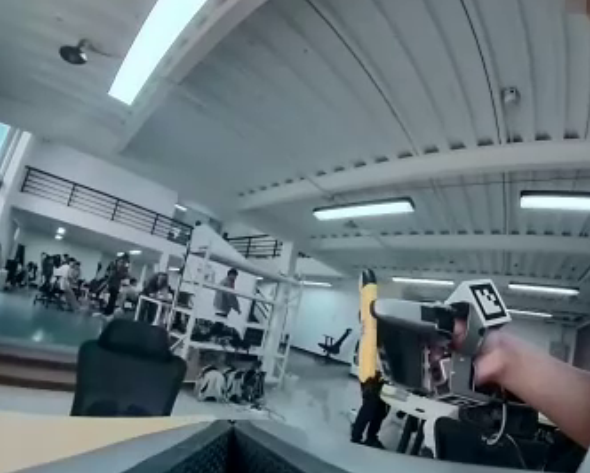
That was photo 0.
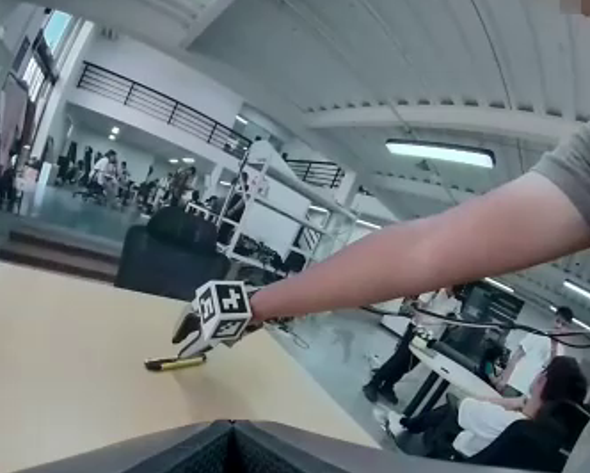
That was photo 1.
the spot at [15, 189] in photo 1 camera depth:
1.99 m.
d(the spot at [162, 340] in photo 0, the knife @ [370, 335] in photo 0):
1.07 m.
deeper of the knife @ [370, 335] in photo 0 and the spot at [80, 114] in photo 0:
The spot at [80, 114] in photo 0.
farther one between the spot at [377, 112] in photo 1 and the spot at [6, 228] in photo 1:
The spot at [377, 112] in photo 1.
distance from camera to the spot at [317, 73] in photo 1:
2.79 m.
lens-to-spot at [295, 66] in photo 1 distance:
2.77 m.
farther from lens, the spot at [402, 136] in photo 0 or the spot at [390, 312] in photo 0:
The spot at [402, 136] in photo 0.
